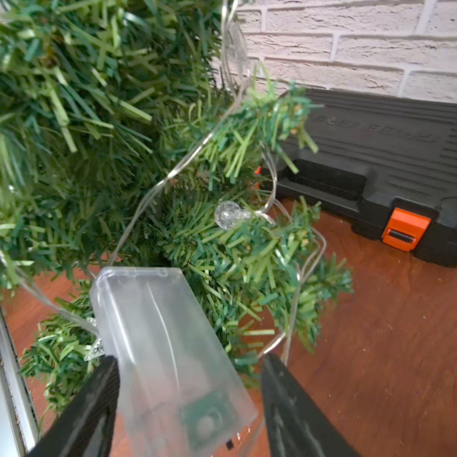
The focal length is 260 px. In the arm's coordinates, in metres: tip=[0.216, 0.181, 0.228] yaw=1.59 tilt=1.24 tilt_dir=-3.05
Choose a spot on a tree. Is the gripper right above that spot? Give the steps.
Tree: at (43, 111)
Spot straight below the gripper: (238, 445)
Gap right in the image ≈ -0.039 m
Gap up in the image ≈ 0.059 m
Image right, in the arm's axes = (cos(yaw), sin(yaw)) = (cos(1.59), sin(1.59)) = (-0.019, 1.000)
Image up, in the arm's axes = (-sin(yaw), cos(yaw)) = (-1.000, -0.019)
Move = gap right · image right + gap up · image up = -0.039 · (-0.019, 1.000) + 0.059 · (-1.000, -0.019) = (-0.058, -0.040) m
Target = tip + move = (0.216, 0.181) + (-0.058, -0.040) = (0.158, 0.141) m
Distance to move = √((-0.058)² + (-0.040)²) = 0.070 m
Lined up (within 0.02 m)? 0.070 ≥ 0.02, so no
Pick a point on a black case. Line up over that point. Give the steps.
Black case: at (416, 156)
Spot straight below the gripper: (238, 445)
Gap right in the image ≈ 0.279 m
Gap up in the image ≈ 0.277 m
Image right, in the arm's axes = (cos(yaw), sin(yaw)) = (cos(1.59), sin(1.59)) = (-0.019, 1.000)
Image up, in the arm's axes = (-sin(yaw), cos(yaw)) = (-1.000, -0.019)
Move = gap right · image right + gap up · image up = 0.279 · (-0.019, 1.000) + 0.277 · (-1.000, -0.019) = (-0.282, 0.274) m
Target = tip + move = (0.216, 0.181) + (-0.282, 0.274) = (-0.066, 0.455) m
Distance to move = √((-0.282)² + 0.274²) = 0.393 m
Already lined up (within 0.02 m)? 0.393 ≥ 0.02, so no
